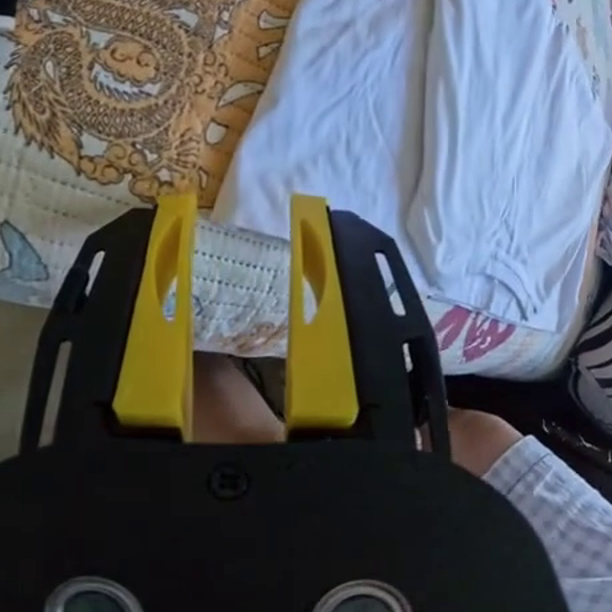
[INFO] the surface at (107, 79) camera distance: 5.1 in
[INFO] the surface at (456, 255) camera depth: 11.9 in
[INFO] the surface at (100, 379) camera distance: 2.7 in
